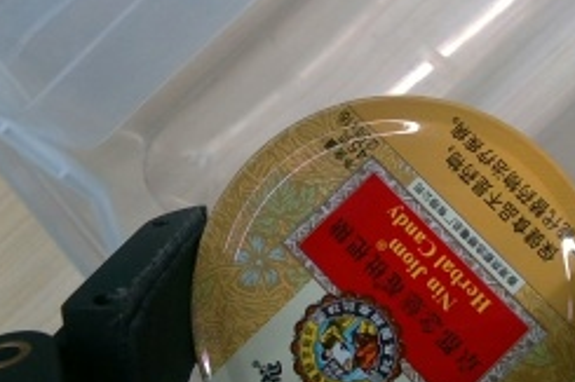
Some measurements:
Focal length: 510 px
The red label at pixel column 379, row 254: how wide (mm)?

Approximately 14 mm

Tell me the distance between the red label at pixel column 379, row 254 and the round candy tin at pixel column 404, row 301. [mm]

Approximately 8 mm

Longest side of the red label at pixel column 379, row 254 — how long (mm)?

Approximately 34 mm

